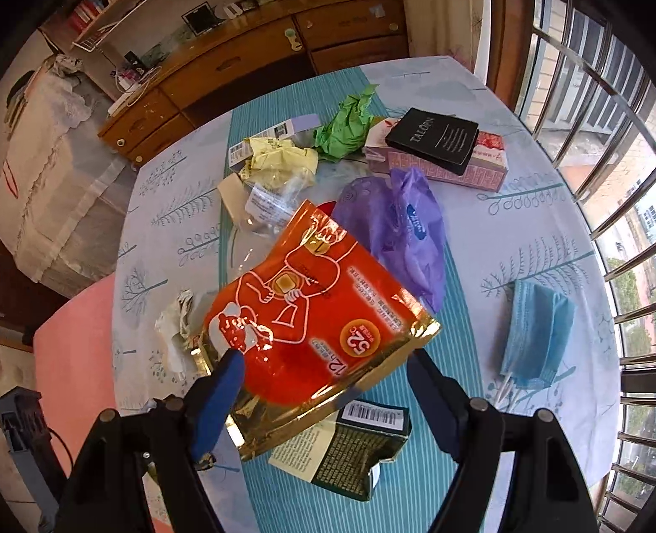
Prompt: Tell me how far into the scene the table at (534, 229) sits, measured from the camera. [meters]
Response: Estimated at 0.190 m.

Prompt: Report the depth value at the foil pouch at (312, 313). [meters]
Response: Close to 0.138 m.

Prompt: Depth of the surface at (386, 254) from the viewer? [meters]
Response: Roughly 0.162 m.

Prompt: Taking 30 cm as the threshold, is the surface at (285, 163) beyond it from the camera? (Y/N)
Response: N

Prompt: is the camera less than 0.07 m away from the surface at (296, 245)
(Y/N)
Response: N

